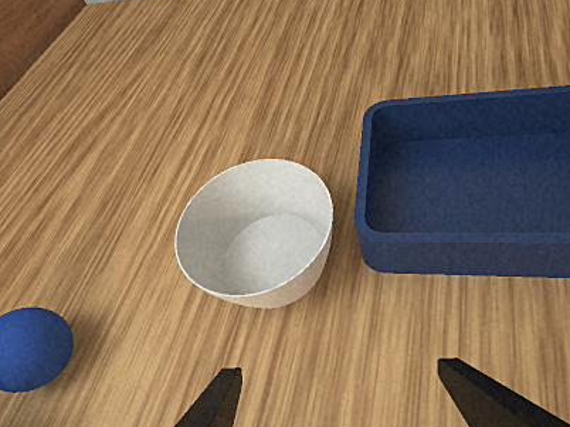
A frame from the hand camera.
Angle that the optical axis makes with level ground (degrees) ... 51
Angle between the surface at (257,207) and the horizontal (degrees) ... 71
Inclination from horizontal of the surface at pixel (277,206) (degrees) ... 71
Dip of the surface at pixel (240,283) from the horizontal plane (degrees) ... 0
